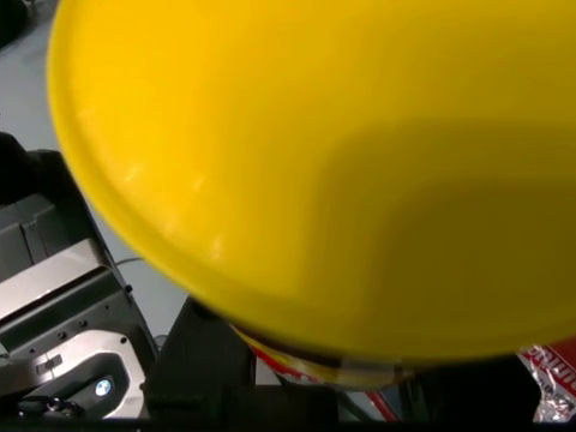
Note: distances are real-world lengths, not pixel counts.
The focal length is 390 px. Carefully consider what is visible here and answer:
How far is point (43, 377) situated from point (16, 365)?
0.038 m

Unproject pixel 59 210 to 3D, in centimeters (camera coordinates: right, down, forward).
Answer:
(-30.7, -0.7, 52.7)

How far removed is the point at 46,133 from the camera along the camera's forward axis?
1.792 m

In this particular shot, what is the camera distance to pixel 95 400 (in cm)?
42.4

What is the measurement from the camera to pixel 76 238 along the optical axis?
505 millimetres

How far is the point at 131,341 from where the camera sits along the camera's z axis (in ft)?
1.456

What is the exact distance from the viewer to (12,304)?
0.459 m

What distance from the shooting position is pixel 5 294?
0.465 metres

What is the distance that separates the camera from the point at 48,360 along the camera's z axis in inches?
17.46

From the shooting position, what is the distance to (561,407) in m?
0.515

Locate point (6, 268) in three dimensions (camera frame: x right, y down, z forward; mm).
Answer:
(-346, 64, 482)

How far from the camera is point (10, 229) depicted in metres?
0.510

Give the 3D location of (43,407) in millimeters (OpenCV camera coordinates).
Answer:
(-263, 206, 422)

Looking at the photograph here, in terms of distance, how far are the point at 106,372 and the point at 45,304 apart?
4.55 inches
